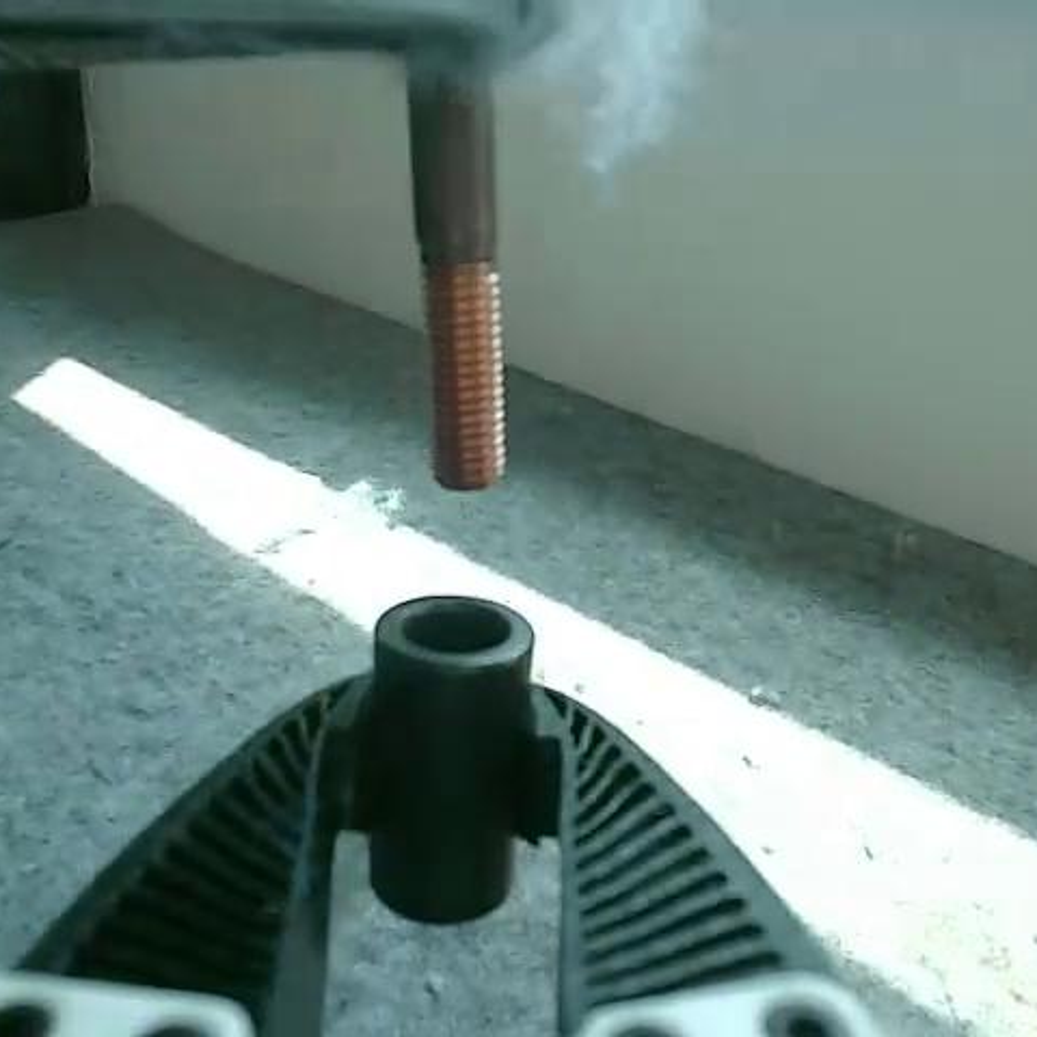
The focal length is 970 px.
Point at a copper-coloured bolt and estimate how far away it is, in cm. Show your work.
Pixel: (448, 109)
Endpoints: (449, 79), (467, 489)
Size in pixels = √((467 - 449)² + (489 - 79)²) = 410 px
Physical size ≈ 4.8 cm
Distance = focal length × physical size / size in pixels = 970 × 4.8 / 410 = 11.4 cm
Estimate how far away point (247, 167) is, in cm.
62.5
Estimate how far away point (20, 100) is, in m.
0.66
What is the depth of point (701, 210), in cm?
46.4
